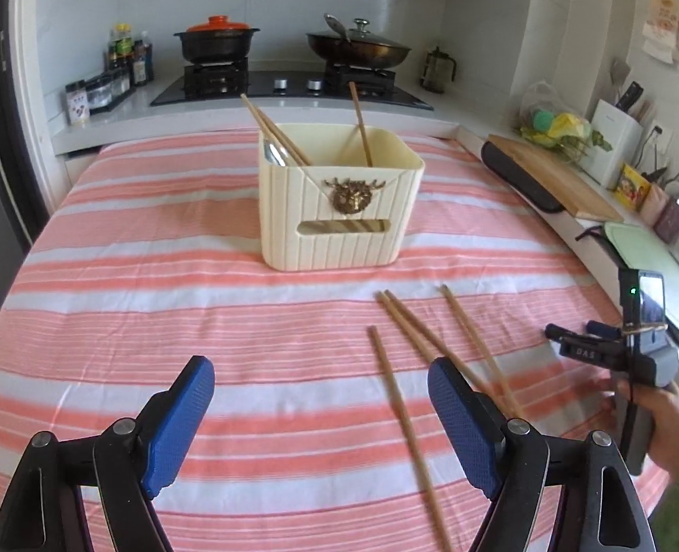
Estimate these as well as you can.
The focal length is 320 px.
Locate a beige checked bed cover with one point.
I can't see the beige checked bed cover here.
is there a red-lidded pot here
Yes
Using depth, how far is the surface at (249, 332) from the cream utensil box at (339, 201)?
Around 15 centimetres
